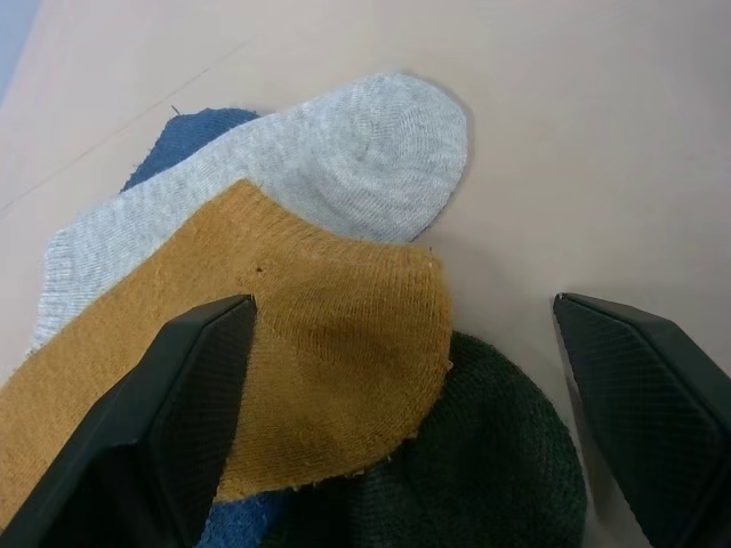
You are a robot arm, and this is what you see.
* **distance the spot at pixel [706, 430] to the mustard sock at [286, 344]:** 7.7 centimeters
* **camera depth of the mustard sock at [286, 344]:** 10.4 centimeters
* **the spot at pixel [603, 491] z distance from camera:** 8.8 centimeters
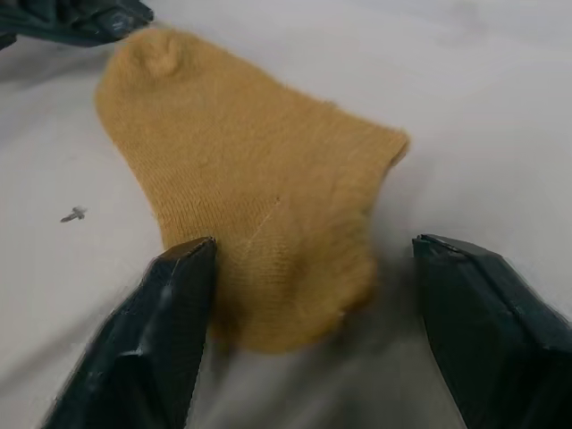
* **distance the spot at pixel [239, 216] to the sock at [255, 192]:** 0.9 centimeters
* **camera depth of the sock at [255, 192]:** 10.7 centimeters
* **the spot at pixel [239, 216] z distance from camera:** 10.3 centimeters
